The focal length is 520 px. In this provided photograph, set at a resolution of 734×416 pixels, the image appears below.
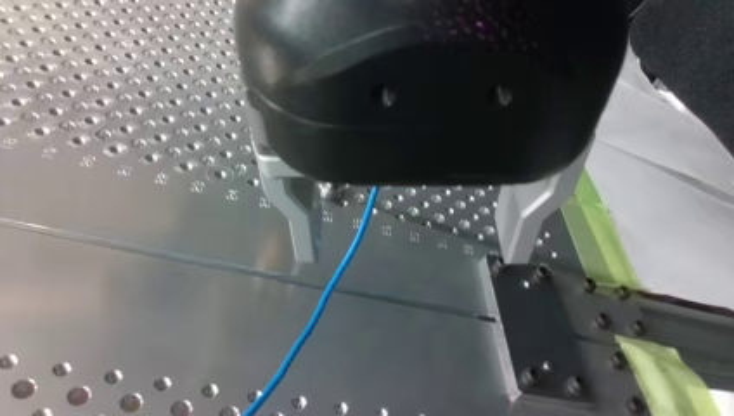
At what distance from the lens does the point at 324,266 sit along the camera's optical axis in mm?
304

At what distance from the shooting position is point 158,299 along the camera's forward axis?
0.834 feet

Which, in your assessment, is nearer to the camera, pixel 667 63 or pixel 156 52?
pixel 156 52

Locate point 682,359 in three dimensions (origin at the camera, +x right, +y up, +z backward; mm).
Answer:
(212, -92, -361)

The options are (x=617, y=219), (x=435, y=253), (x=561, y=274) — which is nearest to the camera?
(x=435, y=253)

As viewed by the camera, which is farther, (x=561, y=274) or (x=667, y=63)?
(x=667, y=63)

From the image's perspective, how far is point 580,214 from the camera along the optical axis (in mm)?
438

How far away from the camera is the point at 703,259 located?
46.4 centimetres

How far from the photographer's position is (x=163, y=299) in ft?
0.84

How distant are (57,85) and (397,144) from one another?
0.32 meters

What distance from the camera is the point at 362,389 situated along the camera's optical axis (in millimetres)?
259

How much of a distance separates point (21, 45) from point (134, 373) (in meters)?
0.25

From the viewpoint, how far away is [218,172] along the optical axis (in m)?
0.33

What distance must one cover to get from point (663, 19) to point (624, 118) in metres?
0.33

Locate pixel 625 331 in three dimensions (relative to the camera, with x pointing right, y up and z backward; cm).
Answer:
(17.0, -7.2, -35.6)

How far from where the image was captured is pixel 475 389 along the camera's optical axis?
0.923 feet

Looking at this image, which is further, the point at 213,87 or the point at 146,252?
the point at 213,87

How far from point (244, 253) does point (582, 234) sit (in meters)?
0.27

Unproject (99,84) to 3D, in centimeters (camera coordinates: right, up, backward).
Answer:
(-17.8, 9.1, -34.4)

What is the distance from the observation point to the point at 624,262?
0.41m

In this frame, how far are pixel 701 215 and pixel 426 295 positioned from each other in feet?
1.19

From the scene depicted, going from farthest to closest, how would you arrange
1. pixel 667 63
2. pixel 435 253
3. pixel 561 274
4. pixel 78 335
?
pixel 667 63
pixel 561 274
pixel 435 253
pixel 78 335

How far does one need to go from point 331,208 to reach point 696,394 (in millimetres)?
256
